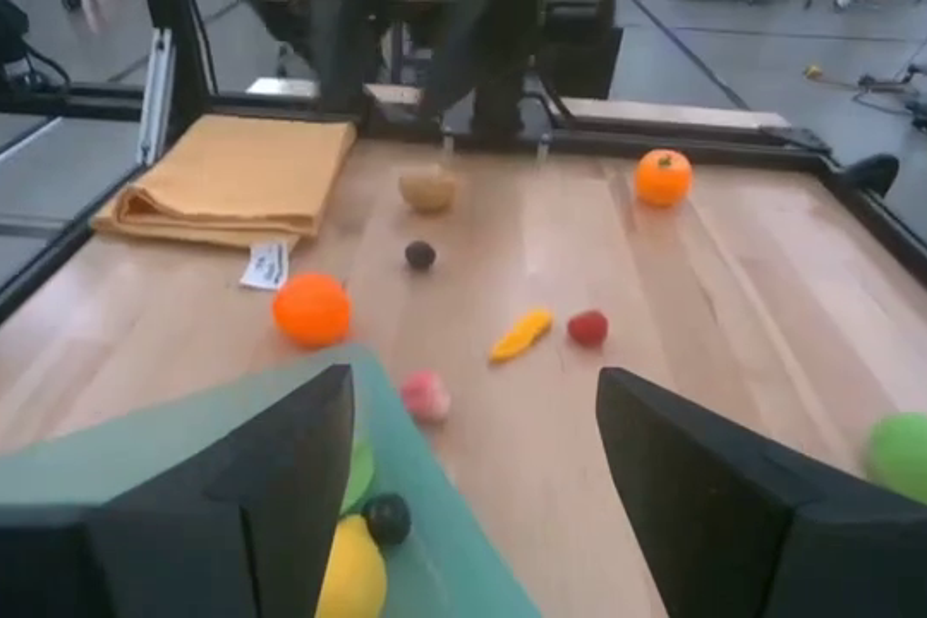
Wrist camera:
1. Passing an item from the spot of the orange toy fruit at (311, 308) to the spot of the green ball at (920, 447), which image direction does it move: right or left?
right
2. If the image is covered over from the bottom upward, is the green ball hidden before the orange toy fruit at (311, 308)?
yes
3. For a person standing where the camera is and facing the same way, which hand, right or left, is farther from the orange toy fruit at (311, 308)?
right
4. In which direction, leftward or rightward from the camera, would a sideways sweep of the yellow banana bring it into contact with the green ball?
rightward
